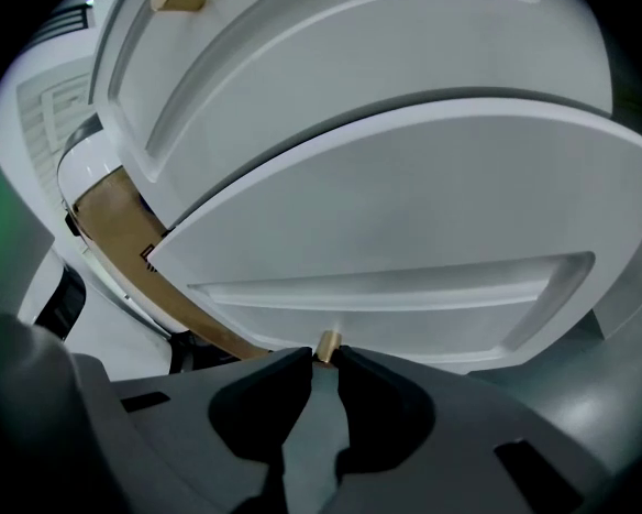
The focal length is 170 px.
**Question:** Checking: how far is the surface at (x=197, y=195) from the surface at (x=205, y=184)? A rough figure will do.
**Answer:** 2 cm

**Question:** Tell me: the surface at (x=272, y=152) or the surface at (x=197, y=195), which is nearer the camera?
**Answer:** The surface at (x=272, y=152)

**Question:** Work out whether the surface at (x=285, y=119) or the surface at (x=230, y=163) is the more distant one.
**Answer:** The surface at (x=230, y=163)

